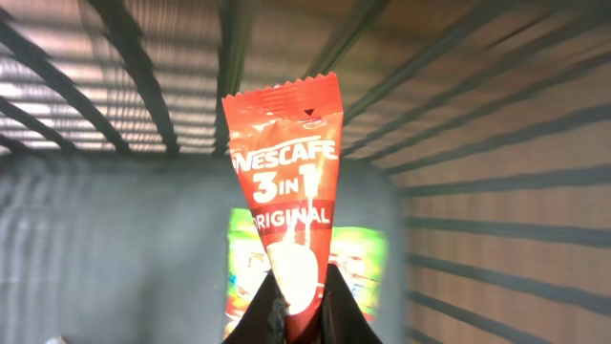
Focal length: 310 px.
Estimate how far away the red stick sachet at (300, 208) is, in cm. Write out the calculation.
Real size ≈ 5.7 cm
Endpoints: (278, 86), (319, 307)
Size in the image = sqrt((319 - 278)^2 + (307 - 86)^2) = 225 px
Depth = focal length * real size / size in the image = 310 * 5.7 / 225 = 7.9 cm
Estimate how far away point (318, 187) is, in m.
0.074
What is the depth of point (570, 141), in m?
0.169
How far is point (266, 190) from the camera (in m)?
0.076
